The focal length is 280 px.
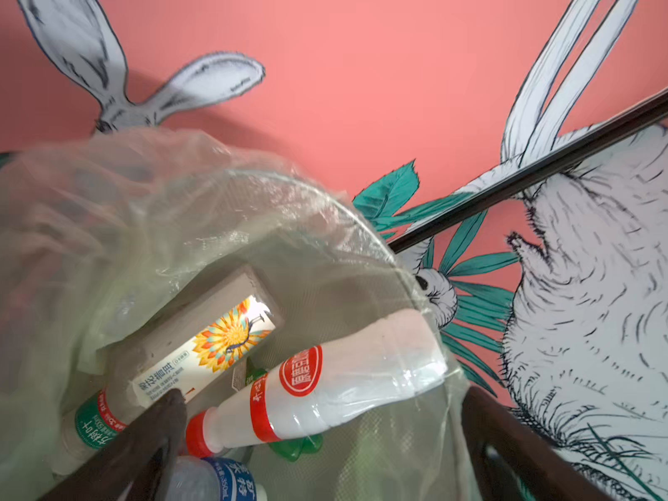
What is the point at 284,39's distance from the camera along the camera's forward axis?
8.79 inches

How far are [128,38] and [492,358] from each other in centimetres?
78.5

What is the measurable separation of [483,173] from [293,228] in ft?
1.655

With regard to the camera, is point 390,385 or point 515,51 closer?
point 390,385

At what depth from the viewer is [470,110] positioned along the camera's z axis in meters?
0.386

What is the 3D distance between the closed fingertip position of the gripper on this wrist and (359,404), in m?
0.133

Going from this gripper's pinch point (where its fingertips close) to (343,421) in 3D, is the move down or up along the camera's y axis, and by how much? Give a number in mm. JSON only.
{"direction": "down", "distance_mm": 72}

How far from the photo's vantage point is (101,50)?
187 mm

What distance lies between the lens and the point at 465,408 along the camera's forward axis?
0.098 meters

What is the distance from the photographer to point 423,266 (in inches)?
30.77

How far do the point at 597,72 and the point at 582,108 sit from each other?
8.0 centimetres

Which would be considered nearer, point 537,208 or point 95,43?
point 95,43

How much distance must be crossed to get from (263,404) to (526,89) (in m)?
0.471

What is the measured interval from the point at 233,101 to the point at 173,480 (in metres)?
0.284

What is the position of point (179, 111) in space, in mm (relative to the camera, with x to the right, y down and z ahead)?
(-142, -119, 249)

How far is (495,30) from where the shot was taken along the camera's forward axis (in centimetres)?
28.2

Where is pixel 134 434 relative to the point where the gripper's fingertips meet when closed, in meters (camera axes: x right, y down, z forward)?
(-0.046, -0.004, -0.025)

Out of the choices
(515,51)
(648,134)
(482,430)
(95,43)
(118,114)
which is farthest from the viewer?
(648,134)

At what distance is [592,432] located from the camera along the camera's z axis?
1.806 ft

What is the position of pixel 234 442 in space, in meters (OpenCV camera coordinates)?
(-0.082, 0.146, 0.229)

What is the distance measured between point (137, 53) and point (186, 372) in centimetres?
23.4

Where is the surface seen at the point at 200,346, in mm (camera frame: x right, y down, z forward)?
(-111, 74, 230)

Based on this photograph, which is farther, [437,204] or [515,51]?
[437,204]

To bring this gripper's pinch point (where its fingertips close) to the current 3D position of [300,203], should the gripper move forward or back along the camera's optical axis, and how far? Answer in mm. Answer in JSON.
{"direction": "forward", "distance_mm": 115}

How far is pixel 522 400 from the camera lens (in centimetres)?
62.5

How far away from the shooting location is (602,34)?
0.334 metres

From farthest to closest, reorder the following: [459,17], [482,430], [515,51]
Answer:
[515,51] → [459,17] → [482,430]
